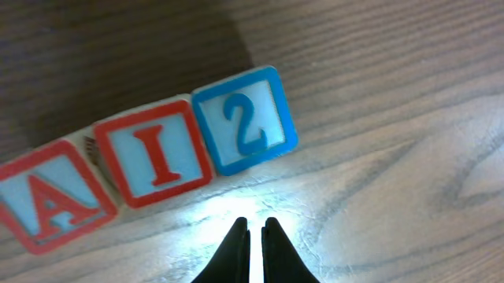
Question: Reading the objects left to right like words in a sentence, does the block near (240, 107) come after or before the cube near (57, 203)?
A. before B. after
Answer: B.

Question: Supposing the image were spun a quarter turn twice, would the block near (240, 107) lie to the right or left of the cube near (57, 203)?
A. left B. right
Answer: A.

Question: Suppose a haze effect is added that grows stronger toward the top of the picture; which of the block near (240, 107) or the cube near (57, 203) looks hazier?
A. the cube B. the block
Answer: B.

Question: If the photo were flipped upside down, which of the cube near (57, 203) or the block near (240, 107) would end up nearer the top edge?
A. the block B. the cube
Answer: B.

